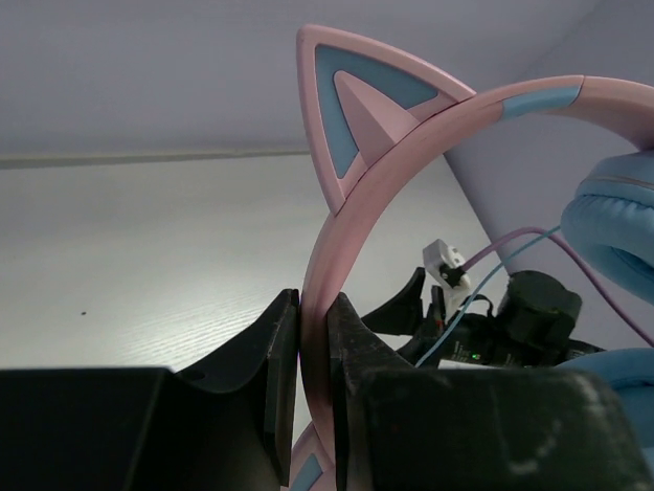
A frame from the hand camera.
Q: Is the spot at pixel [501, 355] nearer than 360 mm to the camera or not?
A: No.
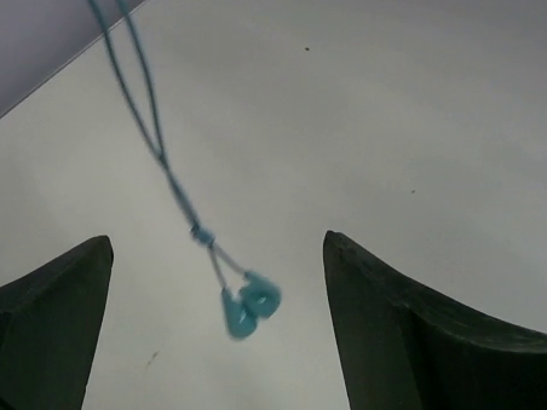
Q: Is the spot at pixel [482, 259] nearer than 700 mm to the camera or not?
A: Yes.
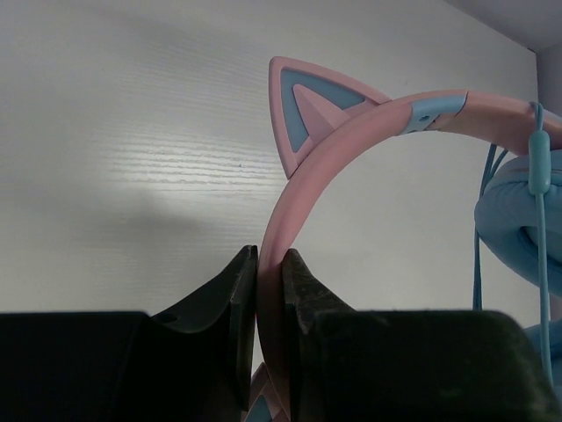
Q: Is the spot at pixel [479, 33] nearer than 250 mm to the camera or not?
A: No.
